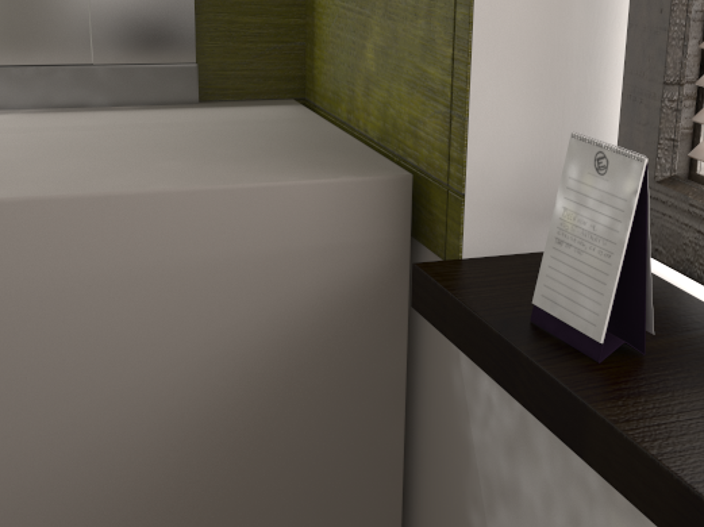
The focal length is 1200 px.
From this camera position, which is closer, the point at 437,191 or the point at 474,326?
the point at 474,326

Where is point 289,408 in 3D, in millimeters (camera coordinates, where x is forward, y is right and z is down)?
(1331, -68, 160)

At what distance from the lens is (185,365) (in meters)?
1.28

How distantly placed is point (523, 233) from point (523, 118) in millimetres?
123

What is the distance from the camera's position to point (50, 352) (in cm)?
123

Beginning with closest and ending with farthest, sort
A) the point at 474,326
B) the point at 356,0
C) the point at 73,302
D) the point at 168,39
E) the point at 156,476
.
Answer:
the point at 474,326 → the point at 73,302 → the point at 156,476 → the point at 356,0 → the point at 168,39

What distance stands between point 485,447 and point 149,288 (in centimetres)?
38

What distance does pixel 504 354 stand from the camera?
1.03m

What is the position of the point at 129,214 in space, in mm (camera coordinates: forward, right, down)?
(1209, -219, -49)

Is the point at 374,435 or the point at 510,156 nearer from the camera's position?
the point at 510,156

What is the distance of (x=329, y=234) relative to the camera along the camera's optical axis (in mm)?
1284

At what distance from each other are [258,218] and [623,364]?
447 millimetres

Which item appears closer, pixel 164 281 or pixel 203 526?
pixel 164 281

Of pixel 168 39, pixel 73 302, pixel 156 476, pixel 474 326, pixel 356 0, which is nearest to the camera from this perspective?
pixel 474 326

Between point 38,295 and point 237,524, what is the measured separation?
1.14ft

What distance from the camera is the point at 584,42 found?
1.21m

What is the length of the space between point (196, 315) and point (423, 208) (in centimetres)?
27

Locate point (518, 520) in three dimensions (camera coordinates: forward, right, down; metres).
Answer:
(1.16, 0.16, 0.25)

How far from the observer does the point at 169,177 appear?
126 centimetres

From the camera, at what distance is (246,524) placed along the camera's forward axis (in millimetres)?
1357

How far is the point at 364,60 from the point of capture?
146cm

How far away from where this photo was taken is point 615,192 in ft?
3.15

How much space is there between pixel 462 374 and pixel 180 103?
2.03 ft
